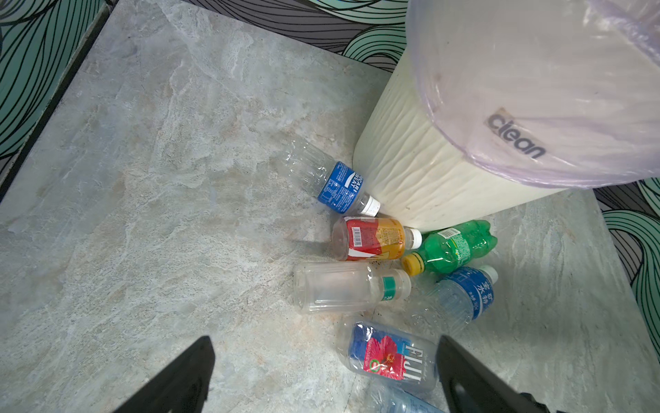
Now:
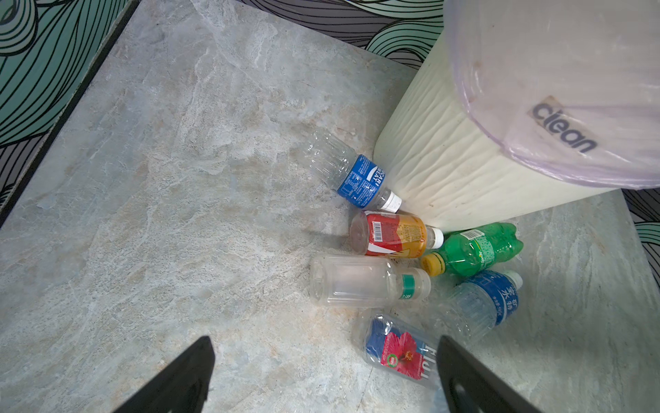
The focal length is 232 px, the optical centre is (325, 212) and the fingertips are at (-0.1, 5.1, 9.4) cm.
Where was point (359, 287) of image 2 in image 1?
[341, 293]
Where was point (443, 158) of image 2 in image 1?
[415, 164]
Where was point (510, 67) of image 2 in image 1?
[466, 81]
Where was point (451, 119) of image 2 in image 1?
[418, 127]
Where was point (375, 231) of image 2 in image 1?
[355, 236]
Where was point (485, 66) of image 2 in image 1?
[444, 80]
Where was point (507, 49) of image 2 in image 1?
[461, 65]
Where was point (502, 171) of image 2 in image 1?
[467, 175]
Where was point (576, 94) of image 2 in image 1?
[524, 106]
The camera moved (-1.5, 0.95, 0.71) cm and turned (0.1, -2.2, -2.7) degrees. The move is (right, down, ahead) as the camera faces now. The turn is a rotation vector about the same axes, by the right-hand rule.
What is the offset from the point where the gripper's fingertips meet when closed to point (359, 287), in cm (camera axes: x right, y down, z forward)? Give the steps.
Match in image 1: (341, 293)
Lens distortion: small
Without the rotation = (341, 293) rotated by (-0.1, 2.2, 2.7) degrees = (346, 295)
Disparity in x = 346 - 359 = -13 px
Pixels from centre = 346 - 325 = 21 px
Depth = (focal length * move right - pixels from centre * move ahead) / disparity = (232 * (-1.5) - 21 * 0.71) / (-13) = (-348 - 14.91) / (-13) = -362.91 / (-13) = 27.9 cm
Right of the camera: about 4.2 cm
Down from the camera: about 8.5 cm
From the fingertips = (right, down, depth) - fingertips = (4.2, 8.5, 27.9) - (-0.1, 5.1, 9.4) = (4.3, 3.4, 18.5) cm
If I closed now, would that point be between the fingertips? no
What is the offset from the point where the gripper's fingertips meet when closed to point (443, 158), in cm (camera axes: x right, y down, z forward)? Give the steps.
Match in image 1: (415, 164)
Lens distortion: small, but non-square pixels can throw off triangulation
Depth by eye: about 25.9 cm
Right of the camera: about 13.3 cm
Down from the camera: about -5.6 cm
From the fingertips = (right, down, depth) - fingertips = (13.3, -5.6, 25.9) - (-0.1, 5.1, 9.4) = (13.4, -10.7, 16.5) cm
If I closed now, would that point be between the fingertips? no
